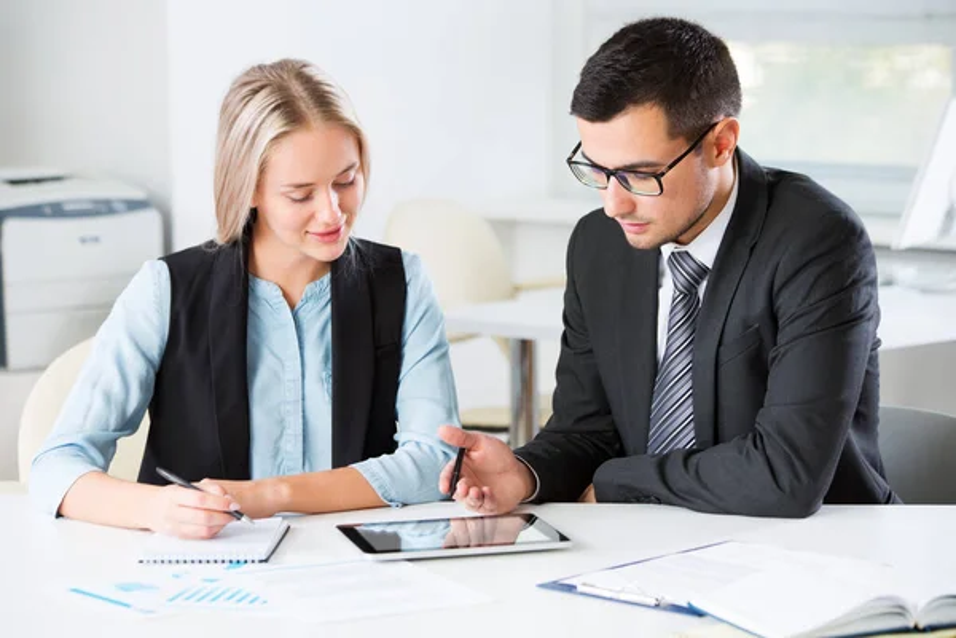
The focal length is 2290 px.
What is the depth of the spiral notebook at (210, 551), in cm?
278.6
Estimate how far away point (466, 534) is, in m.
2.834
